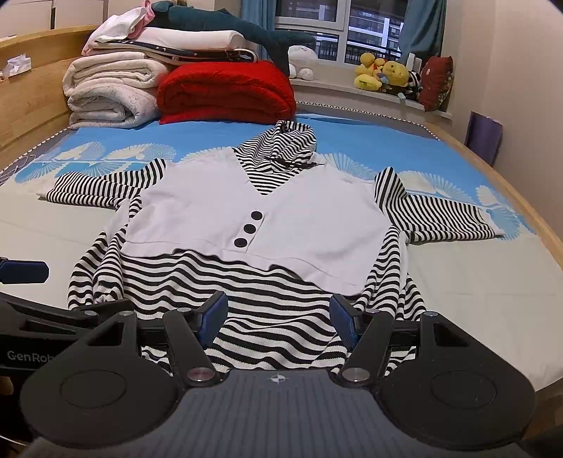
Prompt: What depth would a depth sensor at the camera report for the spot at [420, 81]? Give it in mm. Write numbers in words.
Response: one thousand three hundred forty millimetres

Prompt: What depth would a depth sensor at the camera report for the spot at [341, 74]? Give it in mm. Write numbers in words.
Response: one thousand four hundred eighty-five millimetres

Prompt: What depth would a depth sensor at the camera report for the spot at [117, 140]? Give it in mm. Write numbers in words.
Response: eight hundred fifty-six millimetres

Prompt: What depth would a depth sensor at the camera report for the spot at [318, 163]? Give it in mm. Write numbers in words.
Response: six hundred eighty-two millimetres

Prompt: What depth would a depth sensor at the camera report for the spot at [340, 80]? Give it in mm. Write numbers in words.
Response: one thousand four hundred sixty-three millimetres

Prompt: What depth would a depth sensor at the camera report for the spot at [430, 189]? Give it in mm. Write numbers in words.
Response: six hundred seventy-four millimetres

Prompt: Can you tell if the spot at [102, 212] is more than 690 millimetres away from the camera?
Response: nope

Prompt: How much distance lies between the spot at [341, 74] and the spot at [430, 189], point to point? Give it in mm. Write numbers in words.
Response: one thousand two hundred thirty-nine millimetres

